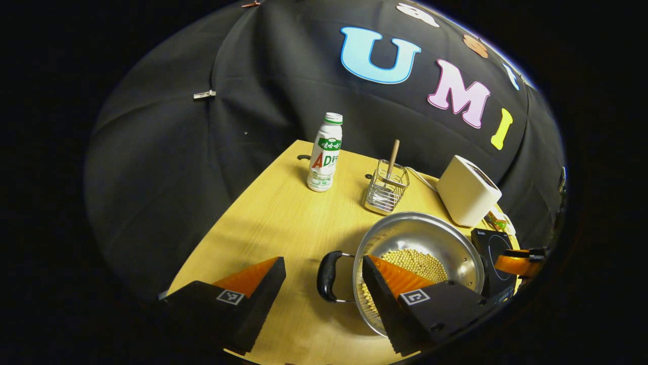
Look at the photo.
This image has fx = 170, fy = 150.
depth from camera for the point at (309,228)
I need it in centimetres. 28.7
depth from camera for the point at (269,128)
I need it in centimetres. 62.6
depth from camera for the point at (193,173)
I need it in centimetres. 48.9
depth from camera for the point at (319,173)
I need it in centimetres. 34.7
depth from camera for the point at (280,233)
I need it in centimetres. 26.3
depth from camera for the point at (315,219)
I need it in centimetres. 30.9
